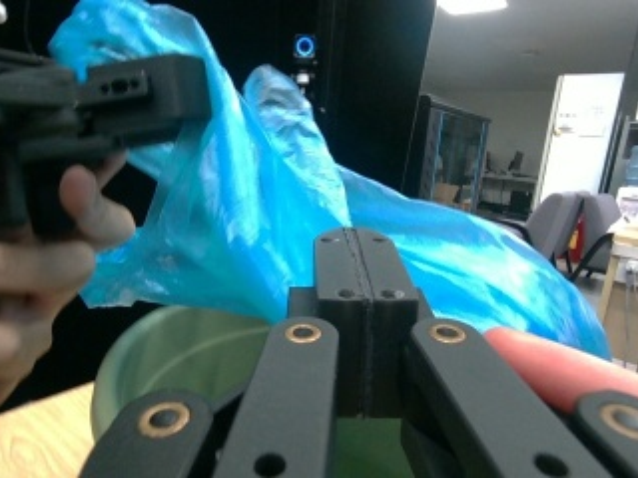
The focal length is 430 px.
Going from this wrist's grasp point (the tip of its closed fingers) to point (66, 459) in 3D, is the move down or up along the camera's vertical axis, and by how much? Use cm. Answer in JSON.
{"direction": "down", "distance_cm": 19.3}

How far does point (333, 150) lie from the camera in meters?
1.603

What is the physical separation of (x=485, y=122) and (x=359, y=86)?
2.370 feet

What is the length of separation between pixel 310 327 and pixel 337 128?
1.570m

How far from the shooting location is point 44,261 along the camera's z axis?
0.511 feet

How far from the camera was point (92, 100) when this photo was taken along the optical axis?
0.468 feet

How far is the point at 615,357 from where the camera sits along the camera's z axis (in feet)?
4.792

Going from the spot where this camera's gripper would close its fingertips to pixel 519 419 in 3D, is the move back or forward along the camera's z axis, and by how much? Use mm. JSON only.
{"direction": "back", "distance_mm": 60}

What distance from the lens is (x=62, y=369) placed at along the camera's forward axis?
120.6cm

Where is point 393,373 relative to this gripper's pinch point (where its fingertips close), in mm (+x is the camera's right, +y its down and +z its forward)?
(7, 19, -30)

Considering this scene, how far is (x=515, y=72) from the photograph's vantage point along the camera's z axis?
188.61 inches

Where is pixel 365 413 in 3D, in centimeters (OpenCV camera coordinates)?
(0.9, 3.4, 8.4)

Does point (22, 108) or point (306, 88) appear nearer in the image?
point (22, 108)

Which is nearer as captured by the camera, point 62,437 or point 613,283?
point 62,437

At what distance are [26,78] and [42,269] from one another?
0.067 meters

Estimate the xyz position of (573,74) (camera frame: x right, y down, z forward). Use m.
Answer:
(2.589, -1.677, 4.410)

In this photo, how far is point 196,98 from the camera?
0.151m

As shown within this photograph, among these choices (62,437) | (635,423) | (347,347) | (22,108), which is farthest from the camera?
(62,437)

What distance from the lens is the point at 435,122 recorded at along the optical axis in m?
1.538

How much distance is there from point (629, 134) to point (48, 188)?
529.5 centimetres

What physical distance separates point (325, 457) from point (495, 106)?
5.487m

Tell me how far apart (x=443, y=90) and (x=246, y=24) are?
4.312 metres

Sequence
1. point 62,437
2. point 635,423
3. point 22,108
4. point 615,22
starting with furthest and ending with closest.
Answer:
1. point 615,22
2. point 62,437
3. point 22,108
4. point 635,423

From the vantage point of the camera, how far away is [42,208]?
162mm

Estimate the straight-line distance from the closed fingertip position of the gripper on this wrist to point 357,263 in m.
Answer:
0.016

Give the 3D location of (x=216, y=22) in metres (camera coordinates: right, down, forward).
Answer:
(-0.305, -0.644, 1.277)

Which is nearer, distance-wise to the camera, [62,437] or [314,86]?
[62,437]
